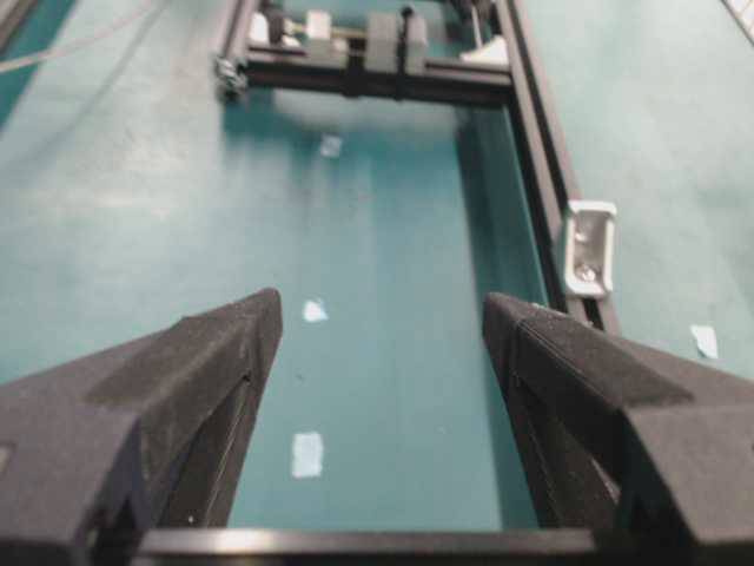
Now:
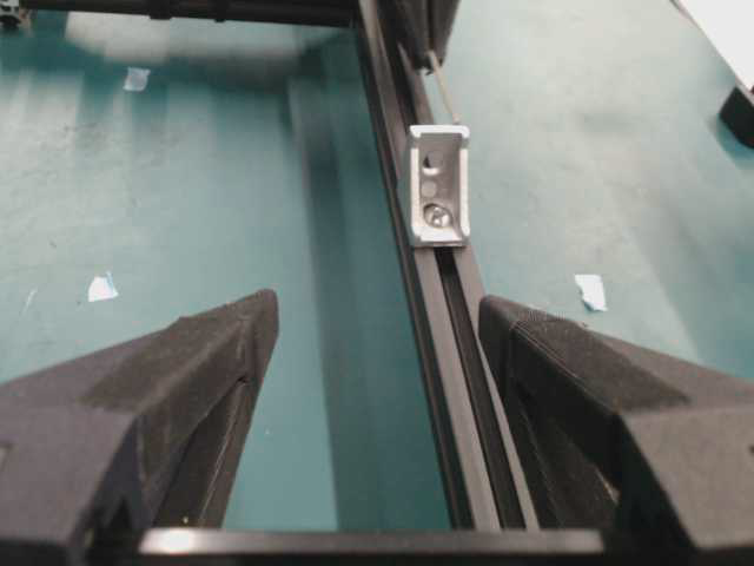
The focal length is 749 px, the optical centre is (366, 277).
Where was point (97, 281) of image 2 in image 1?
[311, 306]
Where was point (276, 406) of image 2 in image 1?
[451, 411]
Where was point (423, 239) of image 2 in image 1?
[575, 291]
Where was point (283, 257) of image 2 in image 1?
[452, 297]
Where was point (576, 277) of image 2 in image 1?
[692, 328]
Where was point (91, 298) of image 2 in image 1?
[306, 319]
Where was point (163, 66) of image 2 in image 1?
[353, 137]
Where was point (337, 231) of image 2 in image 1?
[494, 279]
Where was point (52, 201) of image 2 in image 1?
[275, 241]
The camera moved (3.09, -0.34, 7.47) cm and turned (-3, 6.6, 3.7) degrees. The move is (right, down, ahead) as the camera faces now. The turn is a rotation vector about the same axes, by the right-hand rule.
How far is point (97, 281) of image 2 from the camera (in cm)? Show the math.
Match in image 1: (311, 306)
Lens distortion: small
With the camera's turn undone = (311, 306) rotated by (3, -6.6, -3.7) degrees = (224, 273)
Shift in x = 224 - 97 = 127 px
Pixels from centre = 224 - 366 = -142 px
Depth = (focal length * move right - pixels from centre * move ahead) / shift = (749 * 3.09 - (-142) * 7.47) / 127 = (2314.41 - (-1060.74)) / 127 = 3375.15 / 127 = 26.6 cm
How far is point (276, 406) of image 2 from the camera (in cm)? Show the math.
Match in image 1: (451, 411)
Lens distortion: small
With the camera's turn undone = (451, 411) rotated by (3, -6.6, -3.7) degrees = (371, 367)
Shift in x = 371 - 276 = 95 px
Pixels from centre = 371 - 366 = 5 px
Depth = (focal length * move right - pixels from centre * move ahead) / shift = (749 * 3.09 - 5 * 7.47) / 95 = (2314.41 - 37.35) / 95 = 2277.06 / 95 = 24.0 cm
